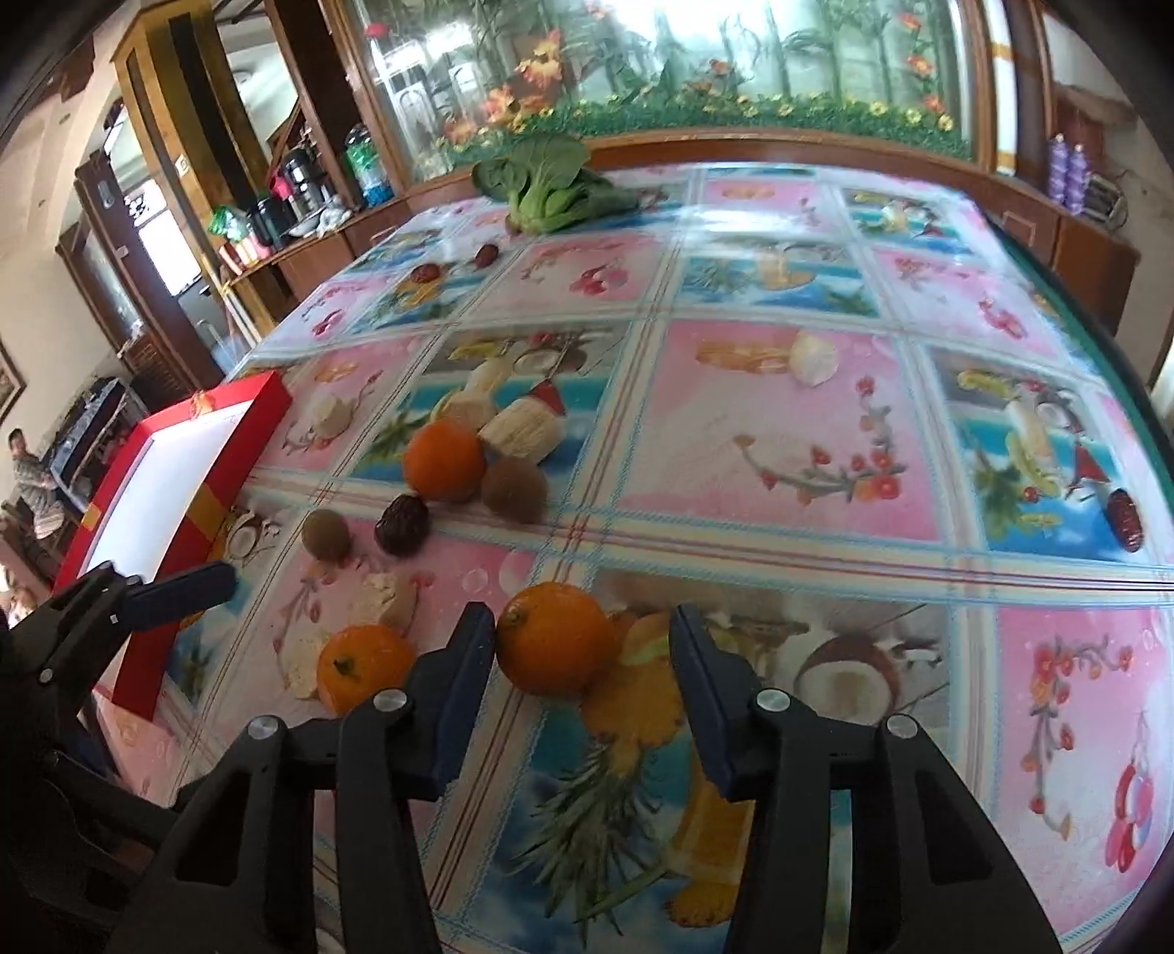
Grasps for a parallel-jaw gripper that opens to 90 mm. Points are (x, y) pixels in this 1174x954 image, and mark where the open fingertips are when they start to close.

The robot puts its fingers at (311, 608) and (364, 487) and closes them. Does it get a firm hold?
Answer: Yes

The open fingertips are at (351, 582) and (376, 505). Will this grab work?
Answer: No

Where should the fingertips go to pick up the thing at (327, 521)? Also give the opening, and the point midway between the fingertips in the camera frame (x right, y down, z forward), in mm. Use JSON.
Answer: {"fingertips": [[320, 582], [346, 509]], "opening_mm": 39, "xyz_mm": [-111, 21, 180]}

